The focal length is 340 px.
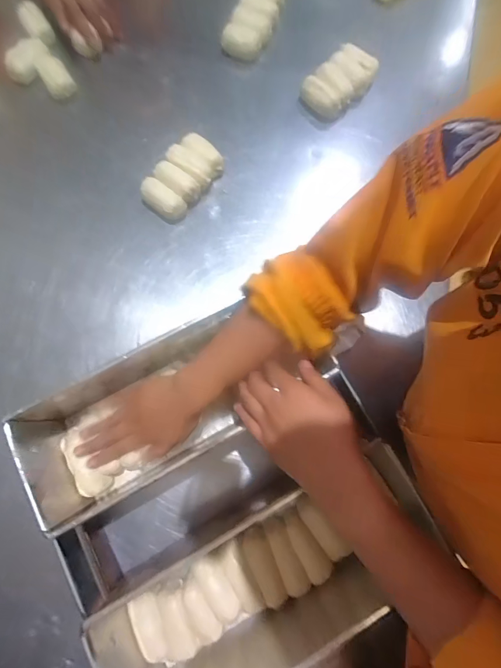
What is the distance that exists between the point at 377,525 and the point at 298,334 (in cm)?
16.3

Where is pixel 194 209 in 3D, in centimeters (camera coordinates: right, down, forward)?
(-9.7, -21.7, 58.6)

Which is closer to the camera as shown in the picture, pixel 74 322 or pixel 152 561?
pixel 152 561

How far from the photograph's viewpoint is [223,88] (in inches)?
25.28

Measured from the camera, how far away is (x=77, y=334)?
0.561m

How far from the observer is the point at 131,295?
0.560 meters

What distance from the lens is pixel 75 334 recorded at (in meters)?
0.560

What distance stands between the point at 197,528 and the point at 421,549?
0.304 meters

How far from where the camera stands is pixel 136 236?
0.579m

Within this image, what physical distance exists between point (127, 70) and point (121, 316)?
0.495 m

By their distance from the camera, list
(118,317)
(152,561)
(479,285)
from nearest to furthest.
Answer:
1. (479,285)
2. (152,561)
3. (118,317)

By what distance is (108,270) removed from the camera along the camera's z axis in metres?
0.563

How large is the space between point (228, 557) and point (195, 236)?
0.476 meters

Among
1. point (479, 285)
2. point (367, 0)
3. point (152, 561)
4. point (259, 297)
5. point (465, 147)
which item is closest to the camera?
point (465, 147)

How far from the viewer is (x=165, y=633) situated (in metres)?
0.399

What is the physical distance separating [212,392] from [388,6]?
0.915 metres

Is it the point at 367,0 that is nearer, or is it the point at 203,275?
the point at 203,275

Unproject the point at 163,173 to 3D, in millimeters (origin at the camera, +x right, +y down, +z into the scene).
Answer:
(-144, -266, 555)

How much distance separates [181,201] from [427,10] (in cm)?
76.0

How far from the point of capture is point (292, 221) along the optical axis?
0.590 m

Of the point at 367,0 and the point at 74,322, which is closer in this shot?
the point at 74,322

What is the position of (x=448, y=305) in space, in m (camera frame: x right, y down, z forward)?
(0.157, -0.023, 0.267)

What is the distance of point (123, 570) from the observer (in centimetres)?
44.7
